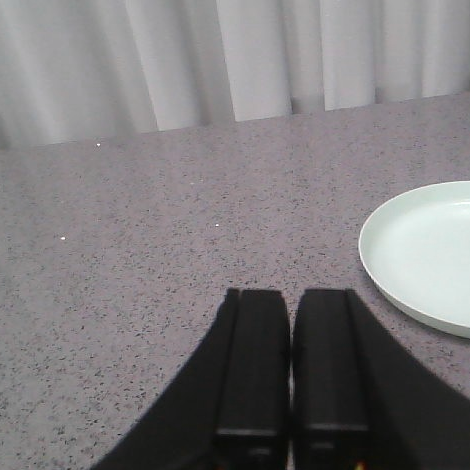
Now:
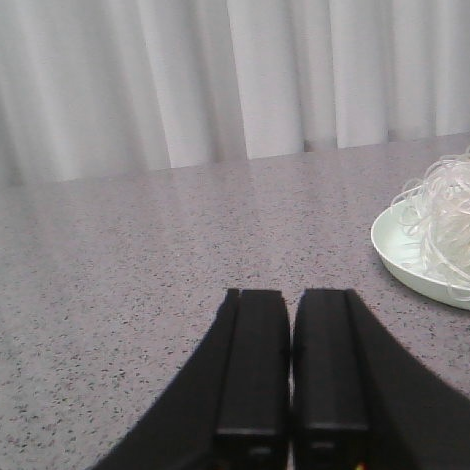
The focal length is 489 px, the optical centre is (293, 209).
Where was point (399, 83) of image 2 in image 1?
[388, 41]
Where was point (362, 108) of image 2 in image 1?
[350, 68]
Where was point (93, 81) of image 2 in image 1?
[71, 40]
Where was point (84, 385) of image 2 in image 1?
[109, 405]
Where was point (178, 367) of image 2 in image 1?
hidden
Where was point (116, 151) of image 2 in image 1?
[100, 111]
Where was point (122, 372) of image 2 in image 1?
[141, 392]
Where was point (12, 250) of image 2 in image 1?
[14, 238]
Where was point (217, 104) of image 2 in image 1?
[201, 62]
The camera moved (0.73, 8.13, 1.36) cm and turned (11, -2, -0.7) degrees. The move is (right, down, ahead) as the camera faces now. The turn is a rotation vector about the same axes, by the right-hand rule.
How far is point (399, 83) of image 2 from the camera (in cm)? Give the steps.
Match in image 1: (388, 41)
Lens distortion: small
With the camera's turn undone = (388, 41) rotated by (-11, 2, 0.7) degrees = (403, 141)
Parallax in y = 141 - 83 = 58 px
Pixels from centre = 141 - 209 = -68 px
Depth = (focal length * move down - pixels from centre * move ahead) / parallax = (489 * 8.13 - (-68) * 1.36) / 58 = (3975.57 - (-92.48)) / 58 = 4068.05 / 58 = 70.1 cm
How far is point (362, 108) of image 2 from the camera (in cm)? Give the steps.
Match in image 1: (350, 68)
Lens distortion: small
With the camera's turn undone = (350, 68) rotated by (-11, 2, 0.7) degrees = (366, 166)
Parallax in y = 166 - 108 = 58 px
Pixels from centre = 166 - 209 = -43 px
Depth = (focal length * move down - pixels from centre * move ahead) / parallax = (489 * 8.13 - (-43) * 1.36) / 58 = (3975.57 - (-58.48)) / 58 = 4034.05 / 58 = 69.6 cm
